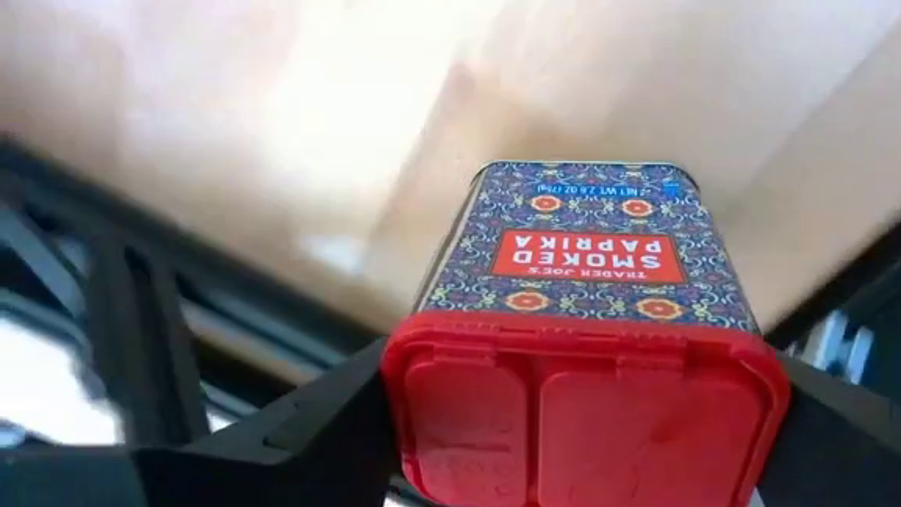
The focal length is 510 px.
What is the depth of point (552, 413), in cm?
8.6
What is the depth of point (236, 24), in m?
0.153
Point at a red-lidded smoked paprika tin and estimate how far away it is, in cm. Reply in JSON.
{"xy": [582, 337], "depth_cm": 8.0}
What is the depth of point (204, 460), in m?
0.045
